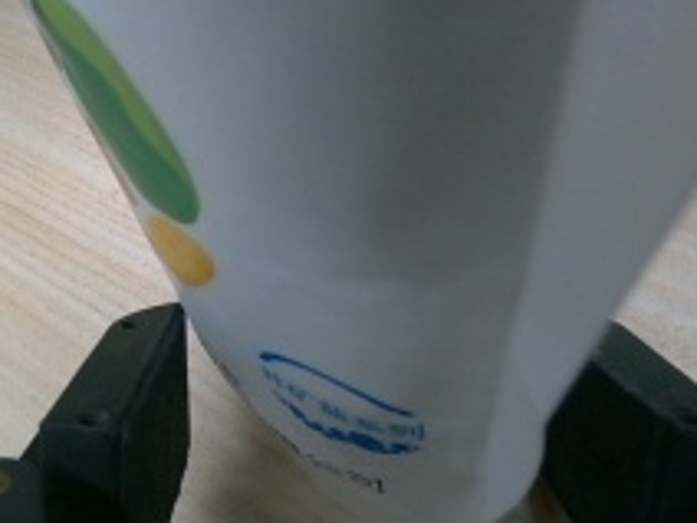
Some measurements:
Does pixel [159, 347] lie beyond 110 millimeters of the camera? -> no
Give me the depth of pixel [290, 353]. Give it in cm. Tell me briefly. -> The distance between the lens and pixel [290, 353] is 6.9 centimeters.
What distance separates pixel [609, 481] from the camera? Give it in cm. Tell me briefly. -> The range from the camera to pixel [609, 481] is 7.6 centimeters.
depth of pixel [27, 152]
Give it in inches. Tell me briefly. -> Pixel [27, 152] has a depth from the camera of 6.3 inches.
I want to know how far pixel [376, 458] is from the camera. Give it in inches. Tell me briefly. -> Along the camera's viewing axis, pixel [376, 458] is 3.0 inches out.
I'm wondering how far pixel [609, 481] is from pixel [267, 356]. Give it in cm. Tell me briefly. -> The actual distance between pixel [267, 356] and pixel [609, 481] is close to 3.9 centimeters.
